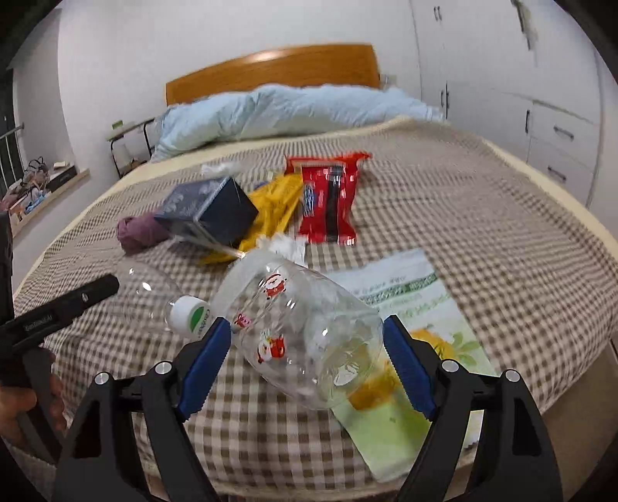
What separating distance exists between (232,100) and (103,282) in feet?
3.532

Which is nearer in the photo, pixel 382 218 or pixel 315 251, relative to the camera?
pixel 315 251

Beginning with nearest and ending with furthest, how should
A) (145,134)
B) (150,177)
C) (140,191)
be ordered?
1. (140,191)
2. (150,177)
3. (145,134)

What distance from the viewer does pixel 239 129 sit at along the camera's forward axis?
0.901 meters

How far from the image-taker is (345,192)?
271 millimetres

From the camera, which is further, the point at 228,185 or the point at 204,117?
the point at 204,117

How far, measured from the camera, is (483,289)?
0.194 metres

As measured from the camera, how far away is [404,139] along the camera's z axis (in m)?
0.664

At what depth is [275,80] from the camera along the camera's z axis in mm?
1457

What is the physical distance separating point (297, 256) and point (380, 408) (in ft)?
0.577

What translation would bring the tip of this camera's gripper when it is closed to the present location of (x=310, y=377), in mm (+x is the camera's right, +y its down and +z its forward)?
(0, 19, -31)

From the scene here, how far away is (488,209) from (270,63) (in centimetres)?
186.2

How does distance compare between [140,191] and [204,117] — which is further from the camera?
[204,117]

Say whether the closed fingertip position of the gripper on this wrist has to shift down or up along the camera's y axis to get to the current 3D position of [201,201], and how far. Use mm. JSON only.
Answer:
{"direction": "up", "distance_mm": 94}

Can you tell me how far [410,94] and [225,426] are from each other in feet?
7.583

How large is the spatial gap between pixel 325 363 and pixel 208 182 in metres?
0.243

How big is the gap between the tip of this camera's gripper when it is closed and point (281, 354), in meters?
0.030

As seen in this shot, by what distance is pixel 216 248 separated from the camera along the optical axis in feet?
0.829

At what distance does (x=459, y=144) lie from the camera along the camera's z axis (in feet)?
1.830

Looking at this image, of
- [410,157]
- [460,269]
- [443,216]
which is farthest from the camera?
[410,157]

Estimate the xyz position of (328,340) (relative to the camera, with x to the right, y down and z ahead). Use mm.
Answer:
(9, 38, 103)

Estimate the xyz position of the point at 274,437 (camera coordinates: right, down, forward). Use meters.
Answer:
(-0.022, 0.120, 0.122)

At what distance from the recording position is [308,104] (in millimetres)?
747

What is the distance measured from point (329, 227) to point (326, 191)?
0.043 metres

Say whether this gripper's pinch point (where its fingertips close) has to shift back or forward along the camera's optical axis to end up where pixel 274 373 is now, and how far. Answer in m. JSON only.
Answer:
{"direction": "back", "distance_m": 0.025}

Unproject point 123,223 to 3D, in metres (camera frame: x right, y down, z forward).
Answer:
(-0.311, -0.056, 0.312)

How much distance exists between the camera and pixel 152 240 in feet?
1.060
